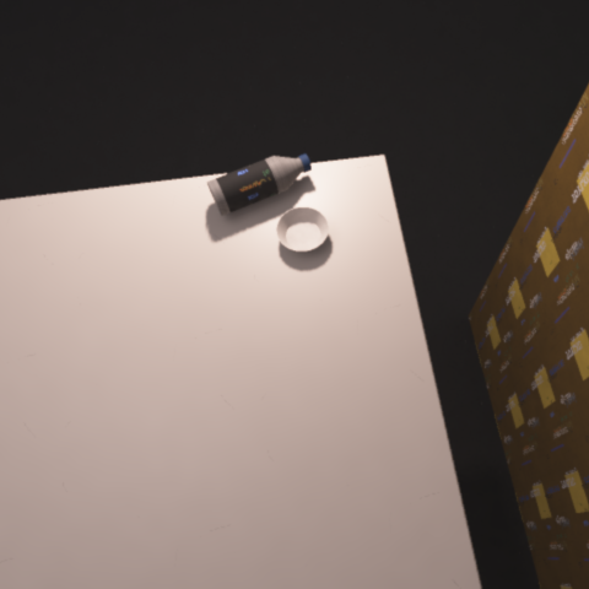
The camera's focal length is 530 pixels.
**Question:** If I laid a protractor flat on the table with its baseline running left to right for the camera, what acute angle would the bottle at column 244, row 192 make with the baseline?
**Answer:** About 24°

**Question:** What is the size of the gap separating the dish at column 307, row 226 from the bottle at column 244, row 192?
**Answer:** About 41 mm

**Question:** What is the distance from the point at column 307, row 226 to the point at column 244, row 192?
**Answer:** About 117 mm

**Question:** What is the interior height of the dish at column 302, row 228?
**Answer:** About 21 mm

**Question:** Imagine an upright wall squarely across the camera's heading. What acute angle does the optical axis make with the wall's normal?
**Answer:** About 64°

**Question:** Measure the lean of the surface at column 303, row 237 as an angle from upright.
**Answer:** About 90°

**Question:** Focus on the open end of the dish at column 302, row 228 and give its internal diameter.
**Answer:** About 84 mm

